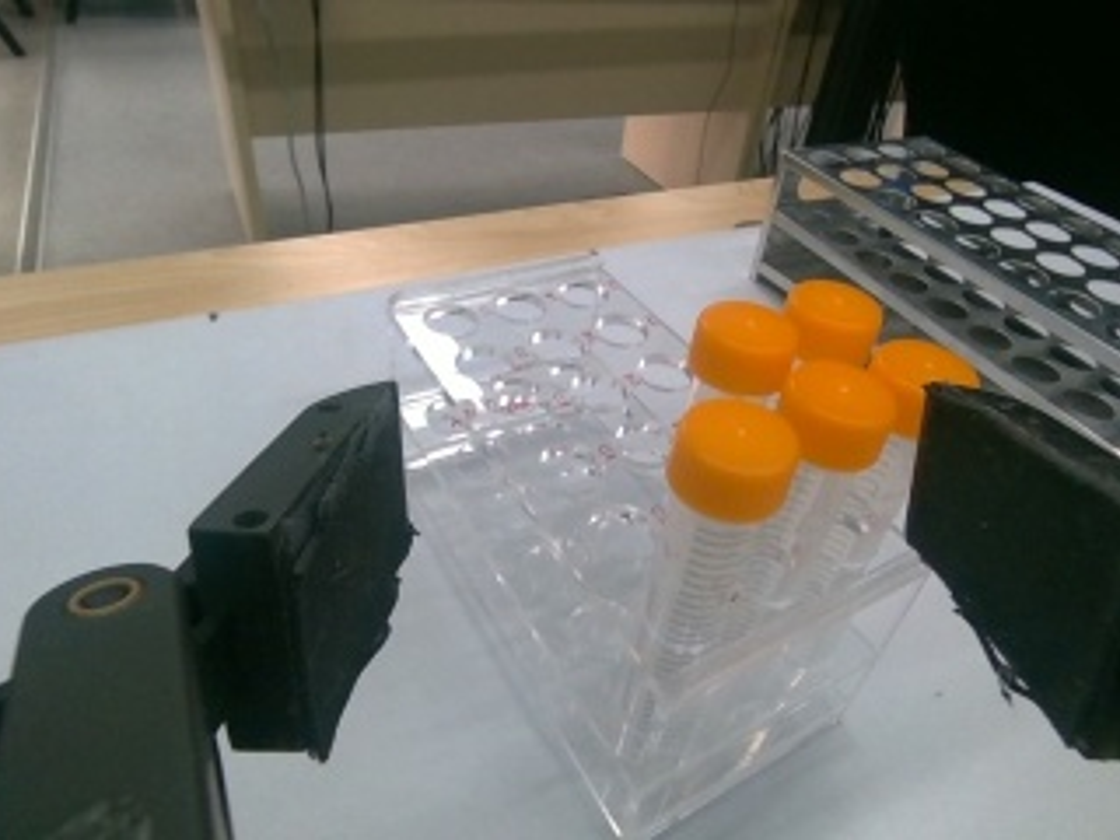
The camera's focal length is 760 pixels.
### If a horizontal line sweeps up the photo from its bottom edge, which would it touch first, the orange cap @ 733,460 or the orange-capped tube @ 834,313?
the orange cap

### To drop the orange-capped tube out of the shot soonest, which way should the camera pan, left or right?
left

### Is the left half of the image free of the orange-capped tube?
yes

